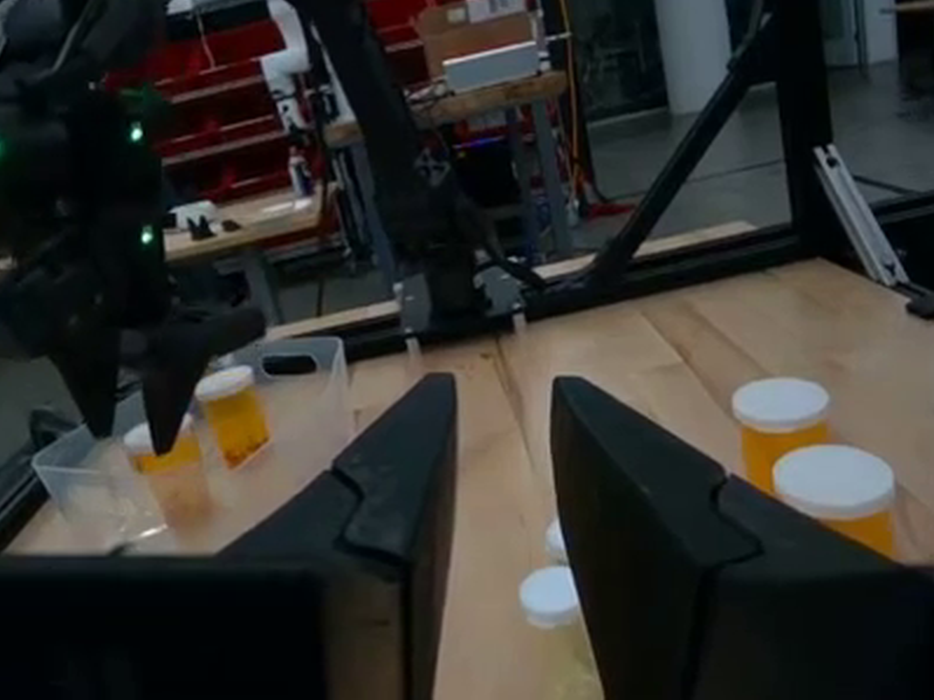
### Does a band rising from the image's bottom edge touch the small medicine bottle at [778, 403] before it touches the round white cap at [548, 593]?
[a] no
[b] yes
a

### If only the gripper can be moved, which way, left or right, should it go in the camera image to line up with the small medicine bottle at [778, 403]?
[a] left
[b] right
b

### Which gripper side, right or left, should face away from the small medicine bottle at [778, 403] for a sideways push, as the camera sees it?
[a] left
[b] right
a

